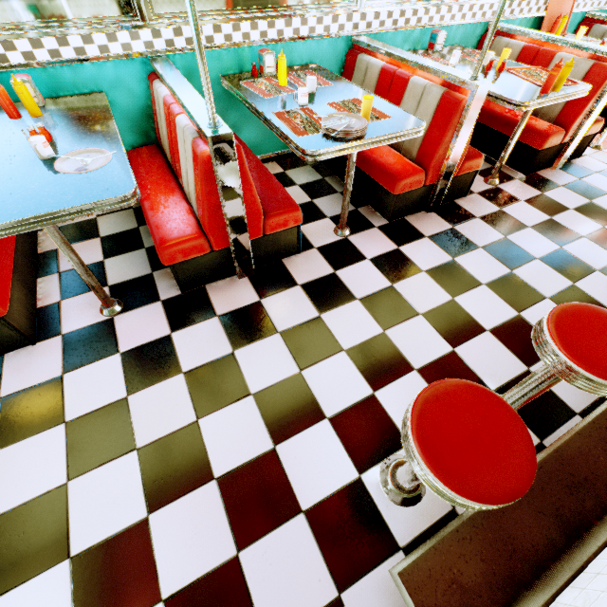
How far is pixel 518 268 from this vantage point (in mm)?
2572

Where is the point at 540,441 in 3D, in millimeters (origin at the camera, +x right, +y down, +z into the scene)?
(1327, 774, 1702)

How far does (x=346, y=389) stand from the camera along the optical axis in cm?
188

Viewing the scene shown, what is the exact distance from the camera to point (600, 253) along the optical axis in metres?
2.71

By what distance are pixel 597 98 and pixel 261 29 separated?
135 inches

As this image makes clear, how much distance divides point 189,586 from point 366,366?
54.5 inches

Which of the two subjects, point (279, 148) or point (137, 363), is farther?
point (279, 148)

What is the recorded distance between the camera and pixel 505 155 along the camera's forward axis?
10.5 feet

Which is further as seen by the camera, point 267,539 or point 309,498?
point 309,498

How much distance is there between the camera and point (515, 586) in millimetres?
1213

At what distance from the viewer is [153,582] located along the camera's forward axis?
4.30ft

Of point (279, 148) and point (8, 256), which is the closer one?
point (8, 256)

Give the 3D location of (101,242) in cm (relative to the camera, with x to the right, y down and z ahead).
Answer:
(-179, -54, 270)

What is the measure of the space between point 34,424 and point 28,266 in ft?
4.33

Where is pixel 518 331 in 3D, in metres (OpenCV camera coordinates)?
(1.53, 0.20, 2.17)

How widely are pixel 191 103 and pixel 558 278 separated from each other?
3049 mm

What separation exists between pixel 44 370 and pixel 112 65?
2.39 meters

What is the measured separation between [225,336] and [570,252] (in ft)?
10.1

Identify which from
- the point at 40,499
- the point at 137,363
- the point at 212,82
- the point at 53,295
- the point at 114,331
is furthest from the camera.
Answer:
the point at 212,82

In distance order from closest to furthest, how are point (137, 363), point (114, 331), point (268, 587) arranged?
point (268, 587) < point (137, 363) < point (114, 331)

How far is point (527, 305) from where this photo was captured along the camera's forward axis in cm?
232

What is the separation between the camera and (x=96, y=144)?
1.90 m

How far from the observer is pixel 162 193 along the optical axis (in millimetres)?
2363
